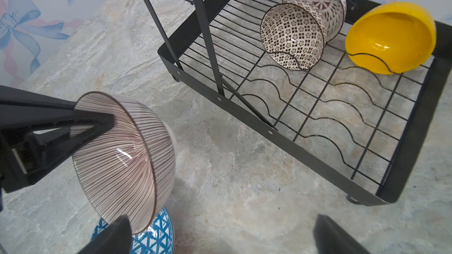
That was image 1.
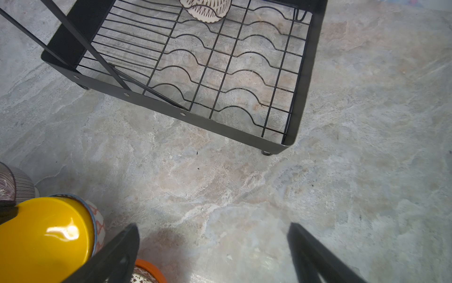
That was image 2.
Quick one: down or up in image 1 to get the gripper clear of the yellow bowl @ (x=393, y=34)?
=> Down
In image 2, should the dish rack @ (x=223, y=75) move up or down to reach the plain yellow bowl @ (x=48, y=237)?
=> Down
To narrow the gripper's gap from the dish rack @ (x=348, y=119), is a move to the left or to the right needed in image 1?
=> Right
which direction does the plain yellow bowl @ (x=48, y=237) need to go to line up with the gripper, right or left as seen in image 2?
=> Right
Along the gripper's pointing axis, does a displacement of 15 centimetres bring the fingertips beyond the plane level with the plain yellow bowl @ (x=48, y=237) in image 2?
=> Yes
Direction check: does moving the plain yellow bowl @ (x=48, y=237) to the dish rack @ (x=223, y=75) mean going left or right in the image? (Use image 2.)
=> Right
